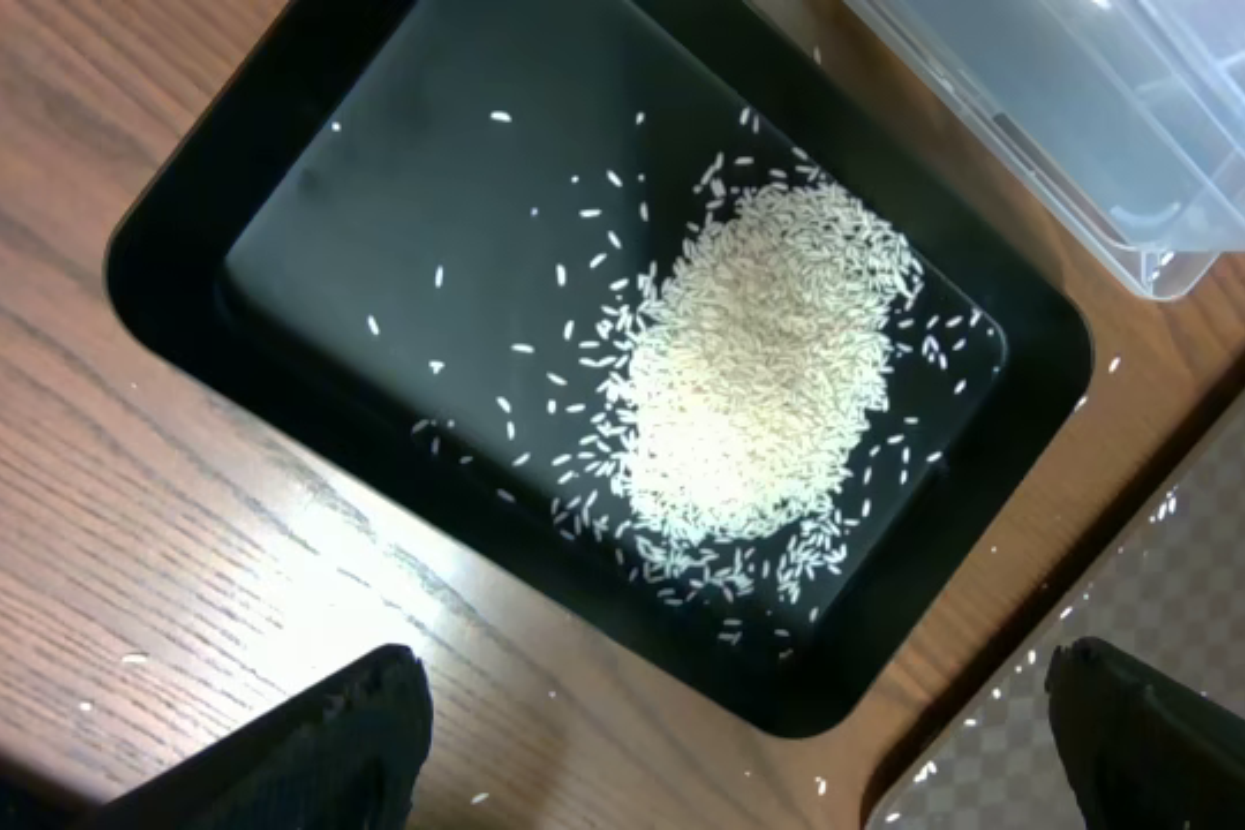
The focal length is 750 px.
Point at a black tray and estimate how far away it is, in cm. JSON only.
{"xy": [346, 180], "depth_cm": 24.6}
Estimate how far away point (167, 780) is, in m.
0.065
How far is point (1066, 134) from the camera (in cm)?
27.2
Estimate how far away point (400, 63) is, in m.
0.245
